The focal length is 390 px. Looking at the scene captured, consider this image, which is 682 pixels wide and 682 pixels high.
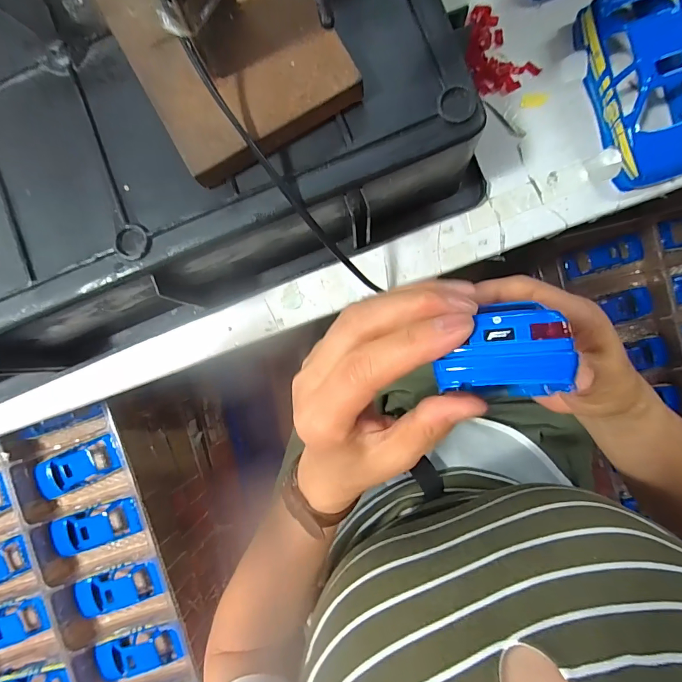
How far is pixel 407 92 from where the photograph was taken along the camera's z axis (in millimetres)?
214

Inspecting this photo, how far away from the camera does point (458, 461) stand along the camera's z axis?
39.6 cm

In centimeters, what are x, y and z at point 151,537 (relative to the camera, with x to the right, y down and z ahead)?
(-22.8, 23.5, 46.6)

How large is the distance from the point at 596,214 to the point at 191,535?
0.59 metres

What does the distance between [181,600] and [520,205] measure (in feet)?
1.82

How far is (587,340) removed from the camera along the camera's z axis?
210 millimetres

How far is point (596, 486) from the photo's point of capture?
456 millimetres

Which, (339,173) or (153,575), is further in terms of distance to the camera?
(153,575)

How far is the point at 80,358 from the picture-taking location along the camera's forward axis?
30.9 cm

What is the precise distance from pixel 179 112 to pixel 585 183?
0.28 meters

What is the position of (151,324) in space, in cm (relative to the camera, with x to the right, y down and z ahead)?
(-15.2, -1.3, 31.0)

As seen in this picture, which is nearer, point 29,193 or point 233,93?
point 233,93

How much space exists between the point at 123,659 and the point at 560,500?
1.772 ft

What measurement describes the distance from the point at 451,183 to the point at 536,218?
0.231 ft

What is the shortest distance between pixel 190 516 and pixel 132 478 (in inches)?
5.01

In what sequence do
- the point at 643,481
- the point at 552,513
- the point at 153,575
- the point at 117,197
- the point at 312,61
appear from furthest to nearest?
the point at 153,575, the point at 643,481, the point at 552,513, the point at 117,197, the point at 312,61

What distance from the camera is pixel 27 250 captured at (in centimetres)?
22.4

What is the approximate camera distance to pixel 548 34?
0.30 metres

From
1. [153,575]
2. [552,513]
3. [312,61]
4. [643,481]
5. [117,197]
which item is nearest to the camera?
[312,61]

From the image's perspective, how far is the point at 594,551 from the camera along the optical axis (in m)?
0.22

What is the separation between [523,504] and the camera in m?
0.26

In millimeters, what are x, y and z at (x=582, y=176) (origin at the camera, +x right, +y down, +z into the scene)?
(177, -121, 295)

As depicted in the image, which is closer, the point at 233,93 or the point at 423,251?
the point at 233,93
